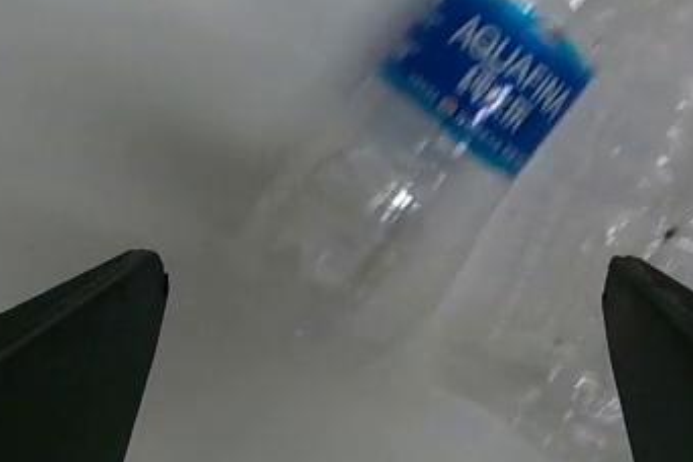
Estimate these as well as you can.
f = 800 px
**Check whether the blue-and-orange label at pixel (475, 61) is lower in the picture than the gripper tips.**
No.

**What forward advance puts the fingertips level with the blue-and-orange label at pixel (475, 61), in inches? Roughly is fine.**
Approximately 3 inches.

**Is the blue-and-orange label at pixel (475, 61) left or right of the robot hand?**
From what I can see, right.

